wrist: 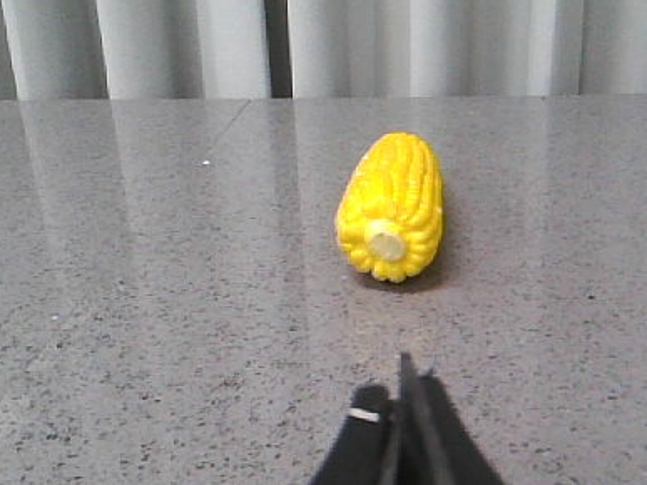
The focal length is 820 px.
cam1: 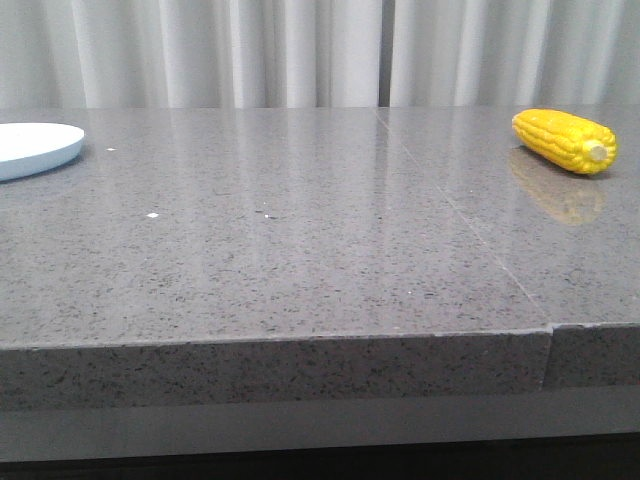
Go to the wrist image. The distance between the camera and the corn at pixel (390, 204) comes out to 14.9in.
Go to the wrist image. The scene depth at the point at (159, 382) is 12.9in.
